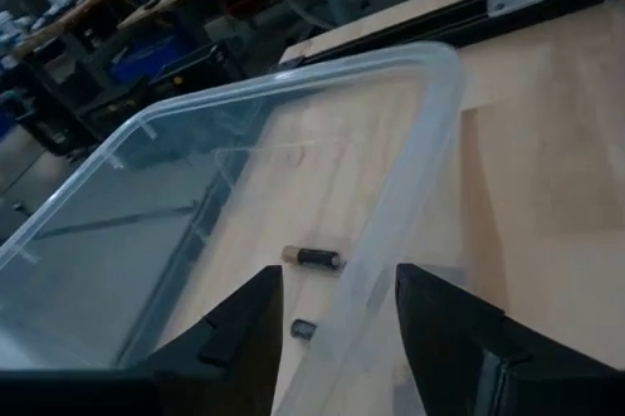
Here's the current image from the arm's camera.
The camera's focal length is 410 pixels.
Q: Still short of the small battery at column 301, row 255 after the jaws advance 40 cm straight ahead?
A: no
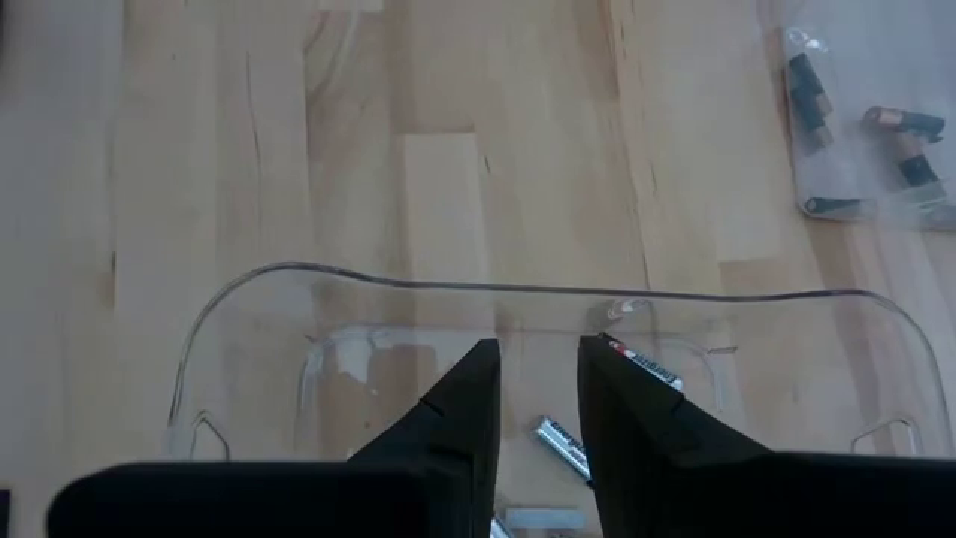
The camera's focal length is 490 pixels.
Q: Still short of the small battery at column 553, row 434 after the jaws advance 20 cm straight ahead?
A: no
